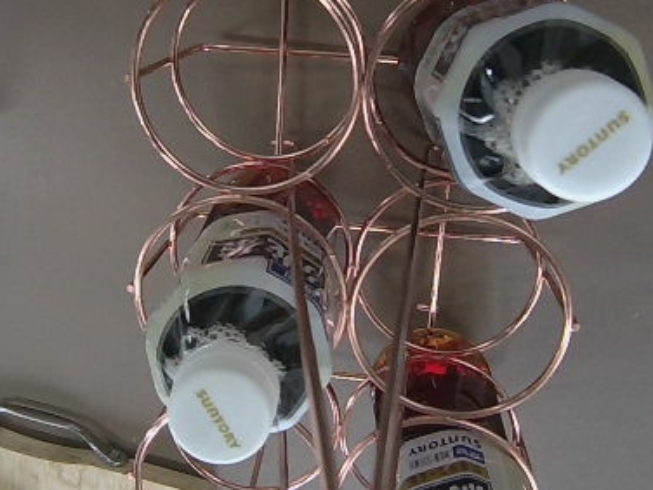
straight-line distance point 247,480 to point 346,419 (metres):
0.09
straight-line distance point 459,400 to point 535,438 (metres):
0.10
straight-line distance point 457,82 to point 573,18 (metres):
0.04
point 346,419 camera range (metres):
0.45
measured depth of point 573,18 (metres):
0.25
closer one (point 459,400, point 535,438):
point 459,400
